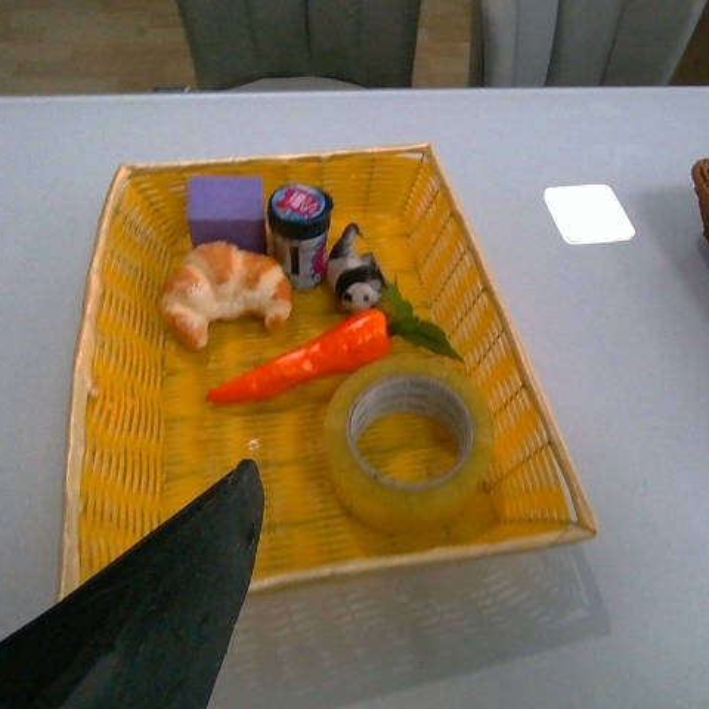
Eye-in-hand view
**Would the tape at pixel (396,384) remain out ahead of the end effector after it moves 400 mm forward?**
No

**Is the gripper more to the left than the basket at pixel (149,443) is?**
No

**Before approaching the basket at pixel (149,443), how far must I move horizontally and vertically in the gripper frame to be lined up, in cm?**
Left: 20.3 cm / down: 17.5 cm

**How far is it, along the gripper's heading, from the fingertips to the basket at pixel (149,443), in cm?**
Approximately 23.7 cm

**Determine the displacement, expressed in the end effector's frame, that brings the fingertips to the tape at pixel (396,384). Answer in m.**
Left: 0.038 m / down: 0.150 m / forward: 0.272 m

